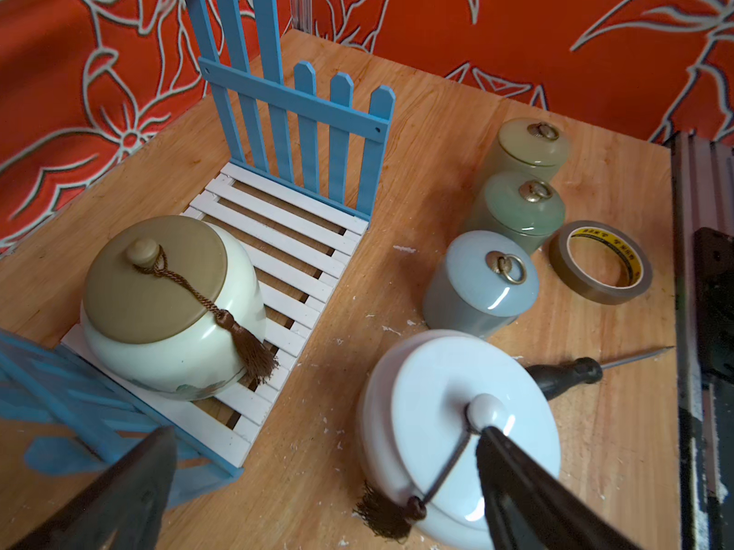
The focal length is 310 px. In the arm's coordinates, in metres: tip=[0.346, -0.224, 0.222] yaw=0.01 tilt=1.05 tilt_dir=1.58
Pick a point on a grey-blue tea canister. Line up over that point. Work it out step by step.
Grey-blue tea canister: pixel (484, 283)
Where the gripper would land: (323, 466)
Gap right in the image ~ 0.134 m
Gap up in the image ~ 0.118 m
Image right, in the arm's axes = (cos(yaw), sin(yaw)) = (cos(0.01), sin(0.01)) = (1.000, 0.010)
Image up, in the arm's axes = (-sin(yaw), cos(yaw)) = (-0.010, 1.000)
Move = gap right * image right + gap up * image up = 0.134 * (1.000, 0.010) + 0.118 * (-0.010, 1.000) = (0.133, 0.119) m
Target = tip + move = (0.346, -0.224) + (0.133, 0.119) = (0.479, -0.105) m
Distance to move = sqrt(0.133**2 + 0.119**2) = 0.178 m
Already lined up (within 0.02 m)? 0.178 >= 0.02, so no
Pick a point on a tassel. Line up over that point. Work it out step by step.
Tassel: pixel (258, 360)
Where the gripper would land: (323, 466)
Gap right in the image ~ -0.049 m
Gap up in the image ~ 0.064 m
Image right, in the arm's axes = (cos(yaw), sin(yaw)) = (cos(0.01), sin(0.01)) = (1.000, 0.010)
Image up, in the arm's axes = (-sin(yaw), cos(yaw)) = (-0.010, 1.000)
Move = gap right * image right + gap up * image up = -0.049 * (1.000, 0.010) + 0.064 * (-0.010, 1.000) = (-0.050, 0.064) m
Target = tip + move = (0.346, -0.224) + (-0.050, 0.064) = (0.296, -0.160) m
Distance to move = sqrt((-0.050)**2 + 0.064**2) = 0.081 m
Already lined up (within 0.02 m)? 0.081 >= 0.02, so no
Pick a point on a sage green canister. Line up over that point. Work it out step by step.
Sage green canister: pixel (517, 205)
Where the gripper would land: (323, 466)
Gap right in the image ~ 0.190 m
Gap up in the image ~ 0.199 m
Image right, in the arm's axes = (cos(yaw), sin(yaw)) = (cos(0.01), sin(0.01)) = (1.000, 0.010)
Image up, in the arm's axes = (-sin(yaw), cos(yaw)) = (-0.010, 1.000)
Move = gap right * image right + gap up * image up = 0.190 * (1.000, 0.010) + 0.199 * (-0.010, 1.000) = (0.188, 0.201) m
Target = tip + move = (0.346, -0.224) + (0.188, 0.201) = (0.534, -0.023) m
Distance to move = sqrt(0.188**2 + 0.201**2) = 0.275 m
Already lined up (within 0.02 m)? 0.275 >= 0.02, so no
